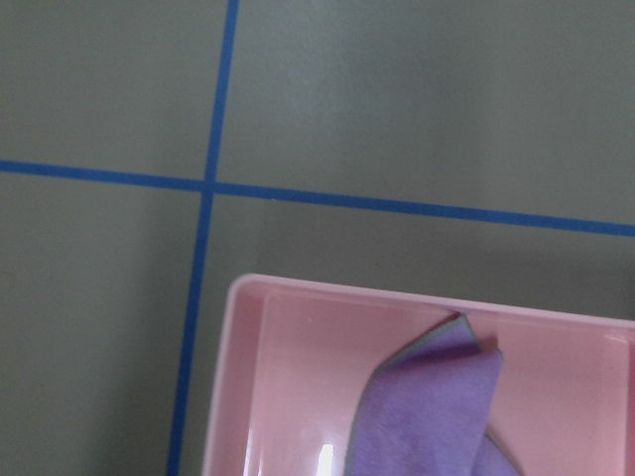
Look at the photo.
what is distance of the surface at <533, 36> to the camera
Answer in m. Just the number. 0.423
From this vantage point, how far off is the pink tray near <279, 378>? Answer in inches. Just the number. 15.1
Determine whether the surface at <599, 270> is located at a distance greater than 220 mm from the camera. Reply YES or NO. YES
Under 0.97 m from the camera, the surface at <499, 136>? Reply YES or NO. YES
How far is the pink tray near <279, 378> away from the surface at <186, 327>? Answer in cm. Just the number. 9.1
